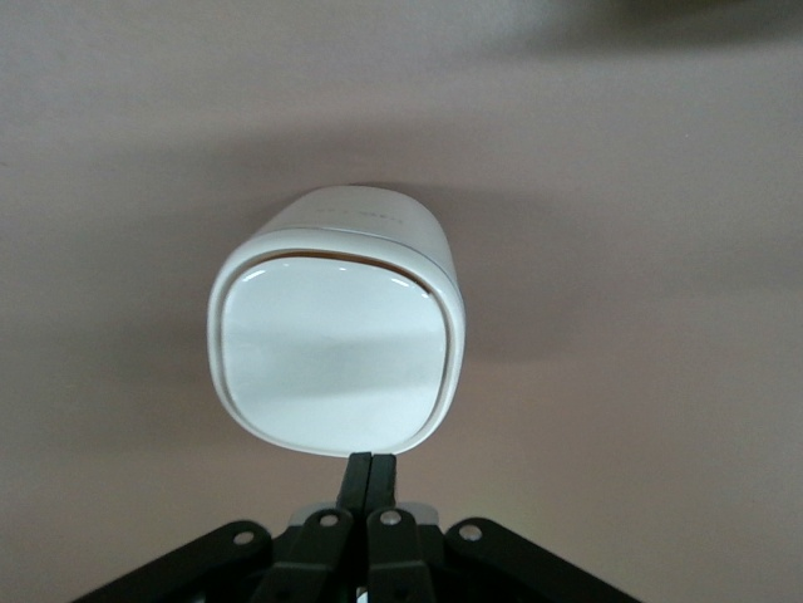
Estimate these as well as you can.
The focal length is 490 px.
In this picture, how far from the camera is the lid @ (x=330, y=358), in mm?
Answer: roughly 249 mm
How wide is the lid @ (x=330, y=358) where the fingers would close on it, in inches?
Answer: roughly 4.6 in
